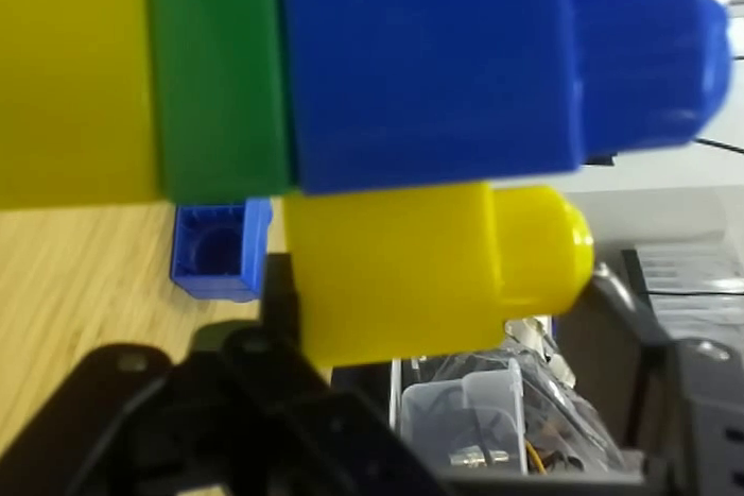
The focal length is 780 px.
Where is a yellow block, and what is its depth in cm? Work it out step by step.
Location: (391, 276)
Endpoints: (298, 283), (592, 261)
Size in pixels = √((592 − 298)² + (283 − 261)²) = 295 px
Physical size ≈ 5.6 cm
Distance = focal length × physical size ÷ size in pixels = 780 × 5.6 ÷ 295 = 14.8 cm
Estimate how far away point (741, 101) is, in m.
2.056
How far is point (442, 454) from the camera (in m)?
0.904
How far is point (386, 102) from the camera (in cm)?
11.0
